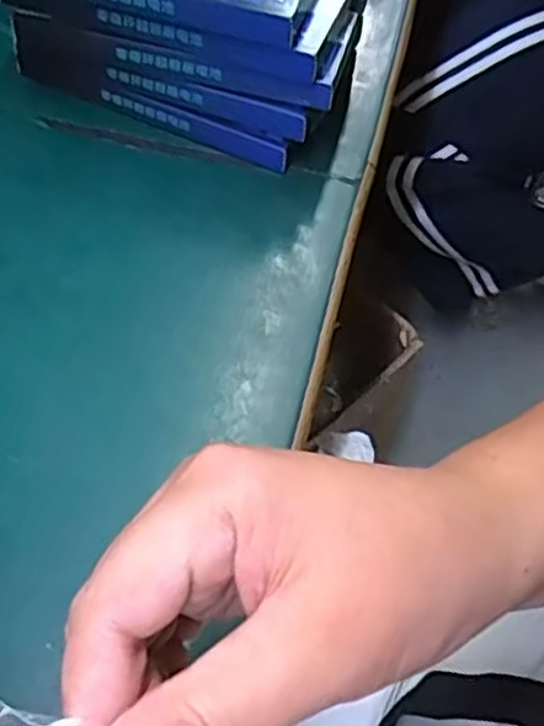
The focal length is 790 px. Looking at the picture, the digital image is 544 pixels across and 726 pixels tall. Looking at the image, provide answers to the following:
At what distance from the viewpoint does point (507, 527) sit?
205mm

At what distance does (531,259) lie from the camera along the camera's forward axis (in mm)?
1093

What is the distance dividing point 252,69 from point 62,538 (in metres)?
0.231

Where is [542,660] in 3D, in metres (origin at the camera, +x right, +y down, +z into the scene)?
(0.106, 0.117, 0.320)

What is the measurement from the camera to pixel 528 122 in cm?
93.9

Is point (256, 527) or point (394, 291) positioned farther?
point (394, 291)

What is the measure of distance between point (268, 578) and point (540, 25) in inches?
32.58

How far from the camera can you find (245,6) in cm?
34.5

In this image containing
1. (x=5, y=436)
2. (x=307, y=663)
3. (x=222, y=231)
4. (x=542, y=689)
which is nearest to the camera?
(x=307, y=663)

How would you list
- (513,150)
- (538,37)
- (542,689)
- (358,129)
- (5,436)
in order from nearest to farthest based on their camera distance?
(542,689), (5,436), (358,129), (538,37), (513,150)

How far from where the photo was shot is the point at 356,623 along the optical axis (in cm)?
17.5

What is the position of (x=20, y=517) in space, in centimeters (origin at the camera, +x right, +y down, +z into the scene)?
(-9.6, 5.9, 29.8)

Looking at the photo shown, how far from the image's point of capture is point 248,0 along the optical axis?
1.134 ft

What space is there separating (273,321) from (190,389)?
51 mm

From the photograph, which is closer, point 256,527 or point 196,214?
point 256,527

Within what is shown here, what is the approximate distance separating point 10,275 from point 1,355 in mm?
44

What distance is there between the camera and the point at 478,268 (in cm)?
106.7

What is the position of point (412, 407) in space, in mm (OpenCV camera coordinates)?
(213, 68, 1217)

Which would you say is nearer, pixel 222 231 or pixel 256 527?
pixel 256 527

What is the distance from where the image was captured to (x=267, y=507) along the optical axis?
0.181 m

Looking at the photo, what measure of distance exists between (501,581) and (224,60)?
275 millimetres

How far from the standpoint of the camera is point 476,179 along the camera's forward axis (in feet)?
3.203

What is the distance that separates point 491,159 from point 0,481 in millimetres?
818
